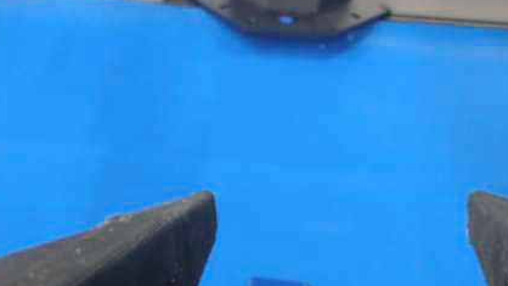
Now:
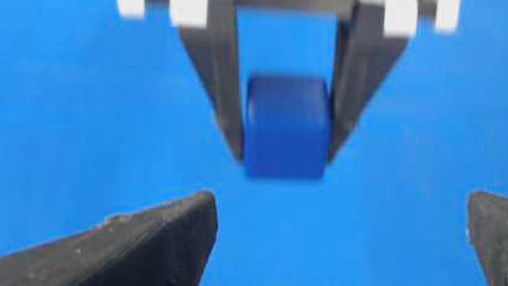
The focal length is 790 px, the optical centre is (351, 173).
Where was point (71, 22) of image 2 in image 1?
[72, 105]
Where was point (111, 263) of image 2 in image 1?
on the gripper
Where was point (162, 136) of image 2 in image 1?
hidden
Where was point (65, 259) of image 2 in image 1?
on the gripper
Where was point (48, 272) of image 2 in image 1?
on the gripper
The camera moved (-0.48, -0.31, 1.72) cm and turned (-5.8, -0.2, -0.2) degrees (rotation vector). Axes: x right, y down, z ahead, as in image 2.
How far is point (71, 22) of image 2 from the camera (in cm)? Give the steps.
Same point in image 1: (72, 105)
Lens distortion: small
Without the rotation = (72, 105) rotated by (5.8, 0.2, 0.2) degrees = (72, 23)
Parallax in x = 72 − 71 = 1 px, too small to triangulate
Estimated depth ≈ 60.1 cm
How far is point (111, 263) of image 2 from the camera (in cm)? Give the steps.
Same point in image 1: it moves with the camera, so can't triangulate
Estimated depth ≈ 10.6 cm
